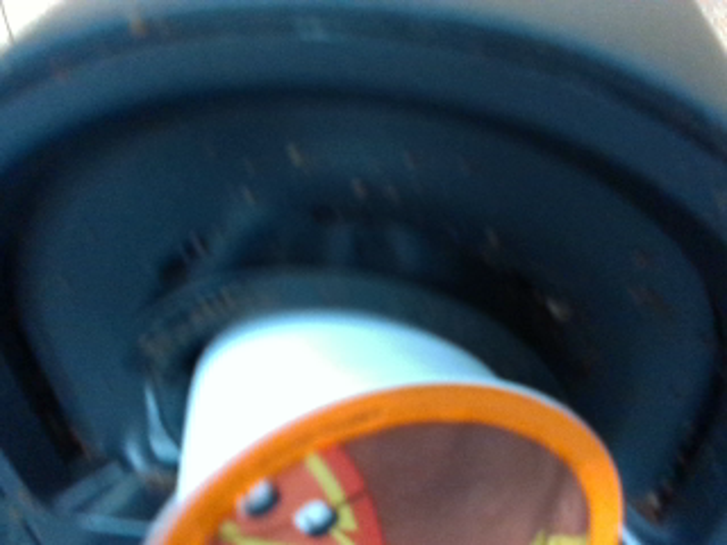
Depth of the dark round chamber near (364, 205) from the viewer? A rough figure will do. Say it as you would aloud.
eight centimetres
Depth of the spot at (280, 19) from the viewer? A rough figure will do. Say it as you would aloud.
five centimetres
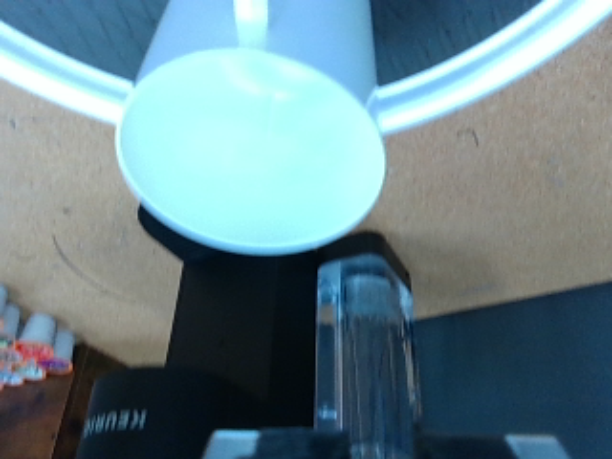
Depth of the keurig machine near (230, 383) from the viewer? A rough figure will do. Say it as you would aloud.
forty-four centimetres
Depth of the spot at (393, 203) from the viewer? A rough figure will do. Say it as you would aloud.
fifty-nine centimetres
